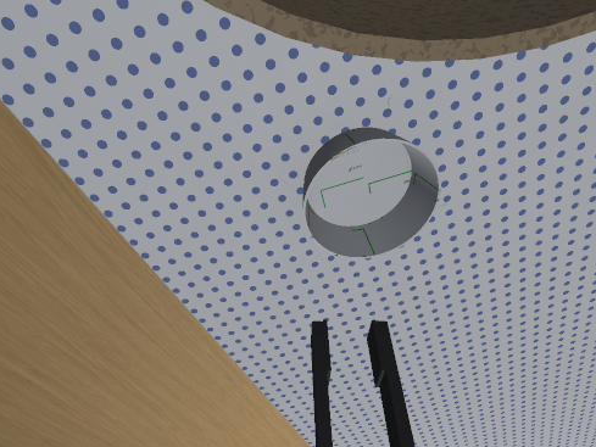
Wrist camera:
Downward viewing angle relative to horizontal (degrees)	54
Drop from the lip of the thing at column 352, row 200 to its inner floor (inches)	1.1
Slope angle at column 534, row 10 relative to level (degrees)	86
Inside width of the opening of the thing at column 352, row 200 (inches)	3.1
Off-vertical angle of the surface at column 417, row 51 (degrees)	90
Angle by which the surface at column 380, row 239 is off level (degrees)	80
